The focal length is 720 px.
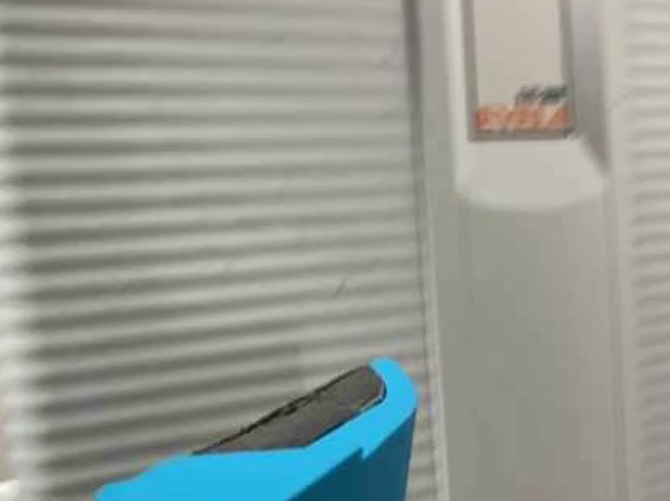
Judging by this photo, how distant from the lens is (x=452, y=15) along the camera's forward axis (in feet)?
0.554

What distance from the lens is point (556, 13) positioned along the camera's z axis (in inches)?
6.97

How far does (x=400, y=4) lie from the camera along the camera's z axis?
165 millimetres

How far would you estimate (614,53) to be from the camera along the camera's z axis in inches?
7.19

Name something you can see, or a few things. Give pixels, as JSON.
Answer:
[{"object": "ribbed door", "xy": [204, 228]}]

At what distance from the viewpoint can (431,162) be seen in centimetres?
16.8

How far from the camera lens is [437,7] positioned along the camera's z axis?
16.8 centimetres

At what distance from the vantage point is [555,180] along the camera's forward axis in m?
0.178

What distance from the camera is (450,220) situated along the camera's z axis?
171 millimetres
